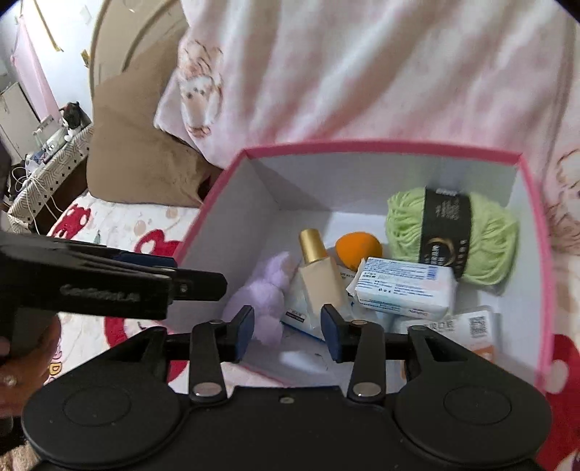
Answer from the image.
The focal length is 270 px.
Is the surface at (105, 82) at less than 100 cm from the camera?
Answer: yes
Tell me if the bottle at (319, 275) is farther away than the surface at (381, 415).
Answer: yes
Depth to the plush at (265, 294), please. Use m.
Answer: The depth is 0.225 m.
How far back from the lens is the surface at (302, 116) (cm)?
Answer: About 24.5 cm from the camera.
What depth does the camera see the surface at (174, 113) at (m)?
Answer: That's 0.317 m.
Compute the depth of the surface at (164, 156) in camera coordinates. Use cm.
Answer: 37.5 cm or so.
